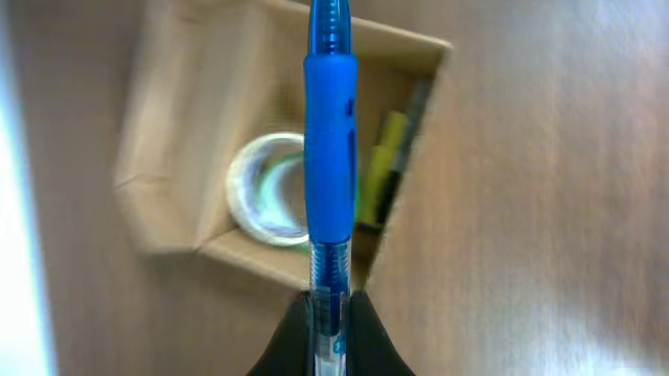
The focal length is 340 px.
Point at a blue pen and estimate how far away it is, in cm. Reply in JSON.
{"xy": [330, 63], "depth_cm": 6.6}
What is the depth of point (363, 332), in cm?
6.8
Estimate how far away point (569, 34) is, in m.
0.294
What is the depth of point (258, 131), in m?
0.357
